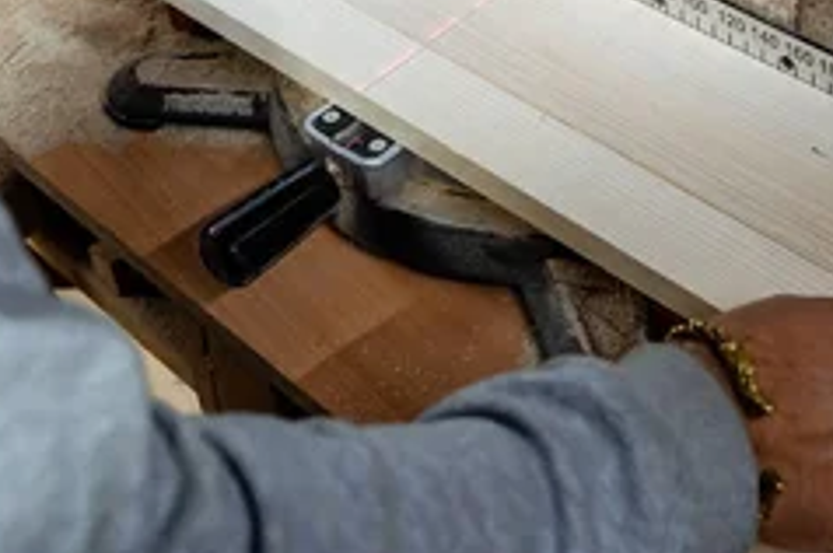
From the camera's viewpoint, the farther of the black saw handle grip near (267, 225) and the gold bracelet near (743, 400) is the black saw handle grip.
The camera sees pixel (460, 309) at a depth of 1.4 m.
From where the picture was taken, pixel (673, 78) is about 1.4 m away.
The depth of pixel (733, 64) is 1.4 m.
